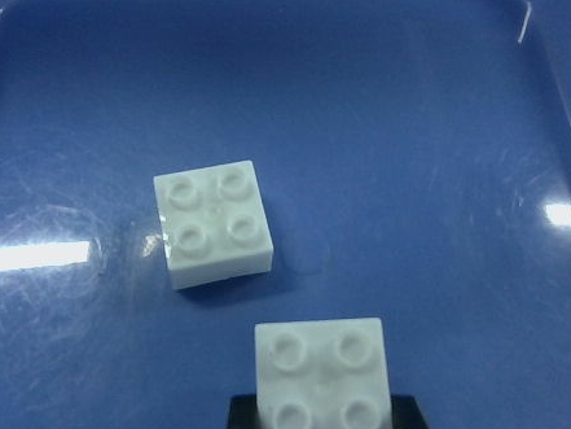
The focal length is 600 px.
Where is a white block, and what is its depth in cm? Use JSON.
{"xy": [323, 397], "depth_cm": 14.6}
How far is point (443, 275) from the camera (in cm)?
20.3
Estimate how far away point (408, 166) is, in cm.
21.9
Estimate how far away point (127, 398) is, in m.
0.181
